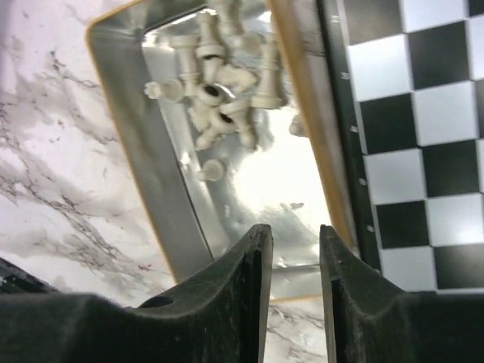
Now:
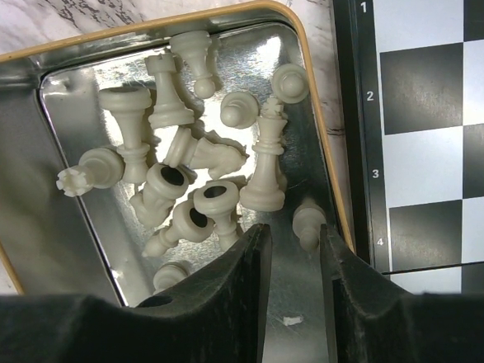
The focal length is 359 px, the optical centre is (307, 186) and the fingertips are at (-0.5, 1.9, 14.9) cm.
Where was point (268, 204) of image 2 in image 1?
[269, 103]
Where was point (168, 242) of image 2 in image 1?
[210, 137]
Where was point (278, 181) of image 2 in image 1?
[276, 90]
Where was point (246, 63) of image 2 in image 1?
[257, 14]
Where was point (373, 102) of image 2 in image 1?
[337, 24]
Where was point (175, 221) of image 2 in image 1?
[212, 121]
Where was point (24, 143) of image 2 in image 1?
[132, 76]
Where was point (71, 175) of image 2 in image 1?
[152, 85]
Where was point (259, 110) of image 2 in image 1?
[261, 41]
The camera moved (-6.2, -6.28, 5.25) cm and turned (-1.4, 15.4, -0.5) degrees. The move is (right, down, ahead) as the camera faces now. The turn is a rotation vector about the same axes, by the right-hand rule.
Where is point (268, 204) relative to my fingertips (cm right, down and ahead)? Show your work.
Match in image 1: (269, 103)
Lens distortion: small
With the camera's turn undone = (269, 103) rotated by (1.4, -15.4, 0.5) degrees = (166, 87)
Shift in y = 87 − 204 = -117 px
Pixels from centre = 87 − 186 = -99 px
Depth = (focal length × move down − pixels from centre × move ahead) ÷ shift = (359 × (-6.28) − (-99) × 5.25) ÷ (-117) = (-2254.52 − (-519.75)) ÷ (-117) = -1734.77 ÷ (-117) = 14.8 cm
Right of the camera = (x − centre x) × depth ÷ focal length = (268 − 307) × 14.8 ÷ 359 = -1.6 cm
Down from the camera = (y − centre y) × depth ÷ focal length = (204 − 186) × 14.8 ÷ 359 = 0.7 cm
From the fingertips = (right, down, depth) − fingertips = (-1.6, 0.7, 14.8) − (-0.5, 1.9, 14.9) = (-1.1, -1.2, -0.1) cm
Between the fingers? maybe
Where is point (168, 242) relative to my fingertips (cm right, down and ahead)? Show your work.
Match in image 1: (210, 137)
Lens distortion: small
With the camera's turn undone = (210, 137) rotated by (1.4, -15.4, 0.5) degrees = (95, 120)
Shift in y = 120 − 242 = -122 px
Pixels from centre = 120 − 186 = -66 px
Depth = (focal length × move down − pixels from centre × move ahead) ÷ shift = (359 × (-6.28) − (-66) × 5.25) ÷ (-122) = (-2254.52 − (-346.5)) ÷ (-122) = -1908.02 ÷ (-122) = 15.6 cm
Right of the camera = (x − centre x) × depth ÷ focal length = (168 − 307) × 15.6 ÷ 359 = -6.0 cm
Down from the camera = (y − centre y) × depth ÷ focal length = (242 − 186) × 15.6 ÷ 359 = 2.4 cm
From the fingertips = (right, down, depth) − fingertips = (-6.0, 2.4, 15.6) − (-0.5, 1.9, 14.9) = (-5.5, 0.5, 0.7) cm
Between the fingers? no
